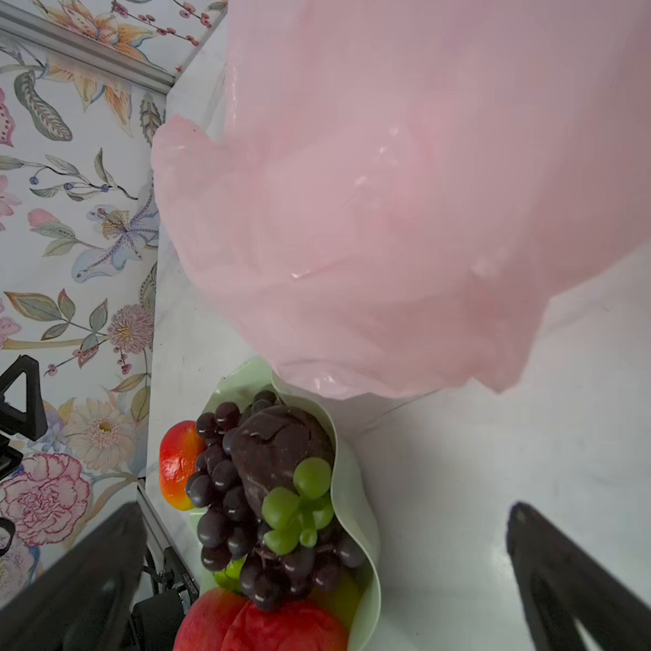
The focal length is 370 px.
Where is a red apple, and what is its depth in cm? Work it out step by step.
Location: (300, 633)
Endpoints: (227, 631), (347, 631)
Apparent span = 347 - 227 = 120 px
True span ≈ 6.5 cm
Depth = focal length · true span / apparent span = 370 · 6.5 / 120 = 20.0 cm
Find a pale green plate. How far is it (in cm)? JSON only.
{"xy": [253, 378], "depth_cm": 27.7}
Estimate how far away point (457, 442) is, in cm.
20.7
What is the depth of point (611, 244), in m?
0.155
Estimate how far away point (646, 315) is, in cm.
14.6
